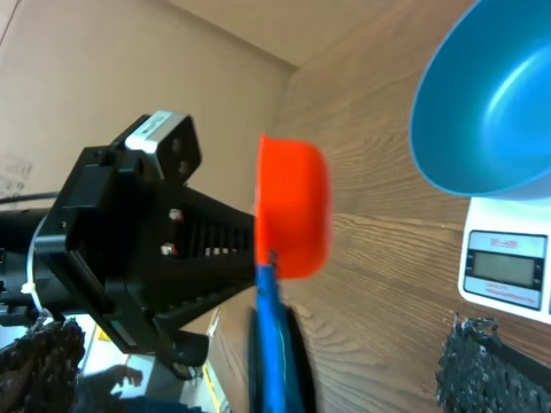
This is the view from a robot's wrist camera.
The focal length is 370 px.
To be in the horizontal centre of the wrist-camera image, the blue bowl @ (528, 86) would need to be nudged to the left.
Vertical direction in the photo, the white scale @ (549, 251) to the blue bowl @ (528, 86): up.
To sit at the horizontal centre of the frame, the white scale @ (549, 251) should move left.
